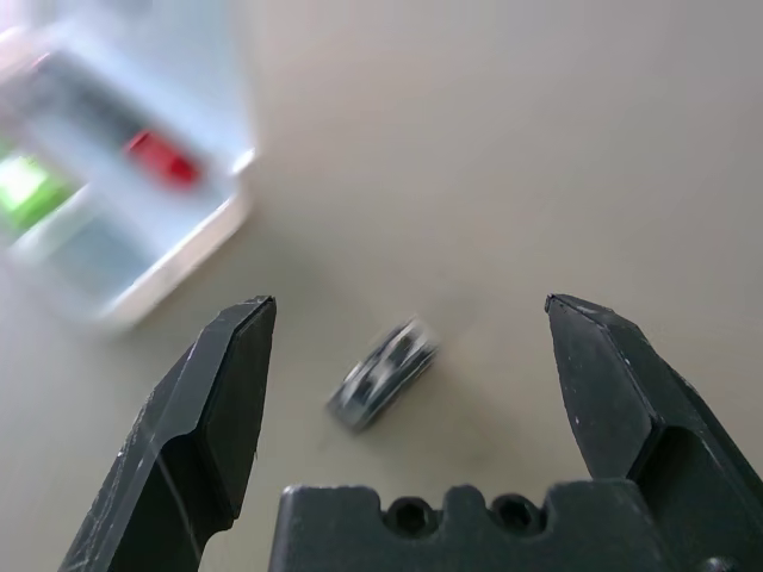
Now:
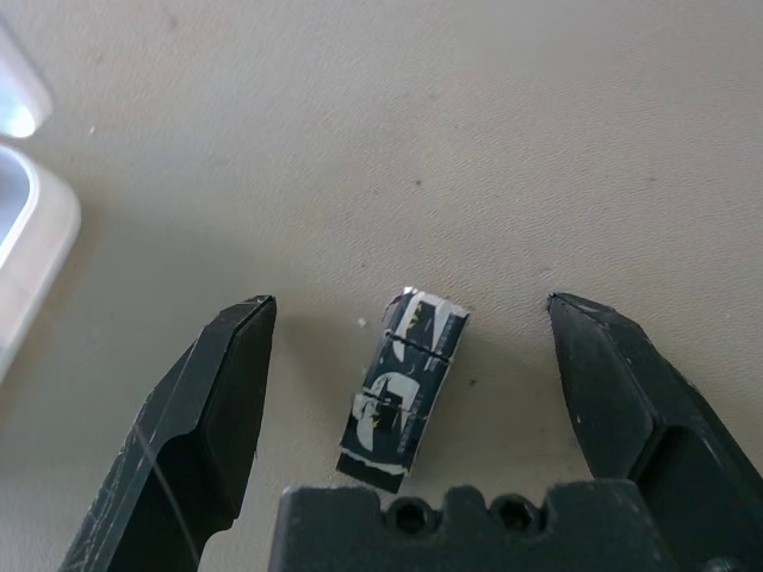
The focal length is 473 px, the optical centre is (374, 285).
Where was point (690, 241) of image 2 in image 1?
hidden
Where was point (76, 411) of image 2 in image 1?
[167, 336]
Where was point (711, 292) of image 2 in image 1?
hidden
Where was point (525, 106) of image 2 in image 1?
[502, 246]
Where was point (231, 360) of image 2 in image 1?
on the gripper
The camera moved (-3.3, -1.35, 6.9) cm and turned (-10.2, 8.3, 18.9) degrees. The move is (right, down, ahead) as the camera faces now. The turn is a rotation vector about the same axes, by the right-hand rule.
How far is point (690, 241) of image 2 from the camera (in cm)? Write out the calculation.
Match in image 1: hidden, so can't triangulate
Depth: about 12.9 cm
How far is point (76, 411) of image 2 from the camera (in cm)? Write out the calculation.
Match in image 1: (167, 336)
Lens distortion: small
With the camera's turn undone = (167, 336) rotated by (10.2, -8.3, -18.9) degrees = (101, 333)
Shift in y = 333 - 411 = -78 px
Pixels from centre = 333 - 285 = 48 px
Depth = (focal length * move down - pixels from centre * move ahead) / shift = (473 * (-1.35) - 48 * 6.9) / (-78) = (-638.55 - 331.2) / (-78) = -969.75 / (-78) = 12.4 cm
